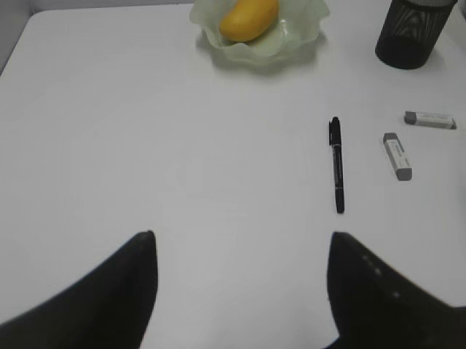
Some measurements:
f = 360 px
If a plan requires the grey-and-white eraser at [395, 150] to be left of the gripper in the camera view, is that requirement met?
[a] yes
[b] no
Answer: [b] no
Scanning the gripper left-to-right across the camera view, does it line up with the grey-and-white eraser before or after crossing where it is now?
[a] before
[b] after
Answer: [b] after
